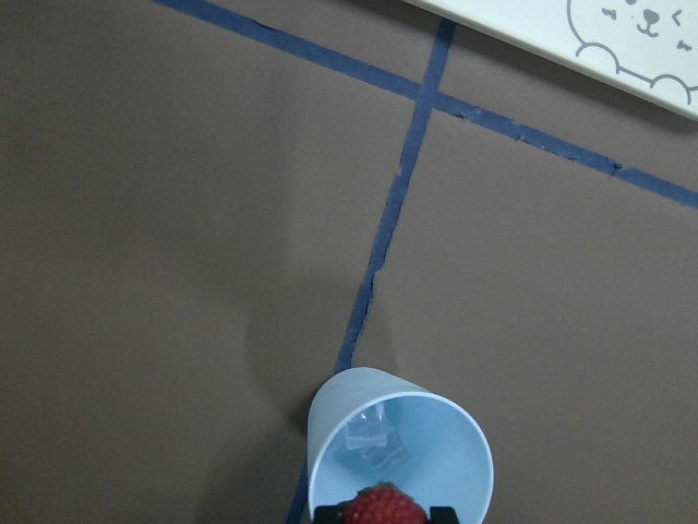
Depth reading at the surface at <650, 119>, in inches? Just the number. Answer: 12.3
Not the pixel distance, the real one: how far is the surface at <484, 95> from the surface at <590, 82>, in inches? Just the number. Answer: 2.7
Estimate depth: the surface at <476, 179>. Measure in inches. Just the number. Answer: 11.5
The surface at <539, 409> — depth, in inches? Just the number. Answer: 12.1
